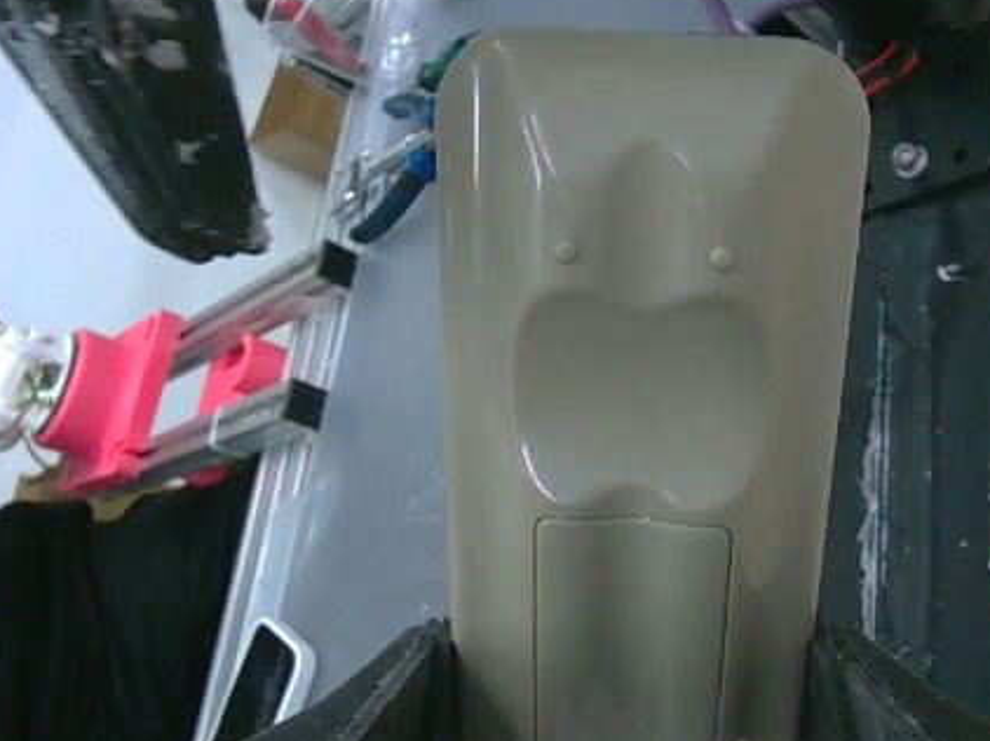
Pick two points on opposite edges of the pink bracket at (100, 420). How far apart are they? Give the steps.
Actual size ≈ 15.9 cm
Opposite edges: (73, 494), (137, 322)
Size in the image = √((137 - 73)² + (494 - 322)²) = 184 px
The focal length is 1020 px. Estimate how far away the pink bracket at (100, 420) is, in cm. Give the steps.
Depth = focal length × actual size / size in the image = 1020 × 15.9 / 184 = 88.1 cm
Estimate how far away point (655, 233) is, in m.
0.110
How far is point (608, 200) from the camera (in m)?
0.109
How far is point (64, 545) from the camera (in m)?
0.958
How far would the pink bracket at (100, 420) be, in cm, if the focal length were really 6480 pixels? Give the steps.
Depth = focal length × actual size / size in the image = 6480 × 15.9 / 184 = 560.0 cm
